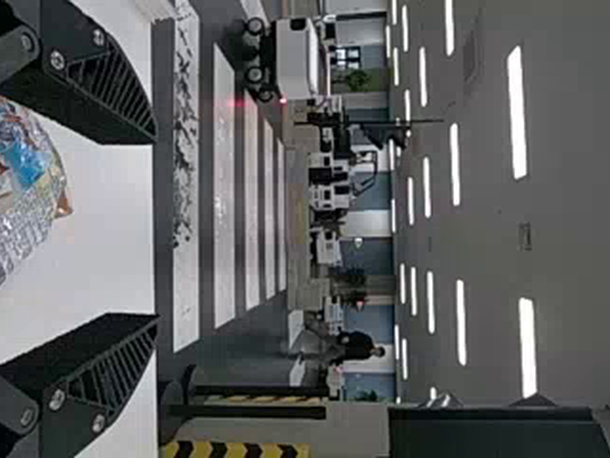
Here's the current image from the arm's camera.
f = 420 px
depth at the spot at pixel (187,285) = 2.6 metres
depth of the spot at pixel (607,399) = 2.7 metres
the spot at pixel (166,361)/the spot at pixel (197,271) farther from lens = The spot at pixel (197,271)
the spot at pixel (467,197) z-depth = 5.8 metres
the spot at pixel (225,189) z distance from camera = 3.5 metres
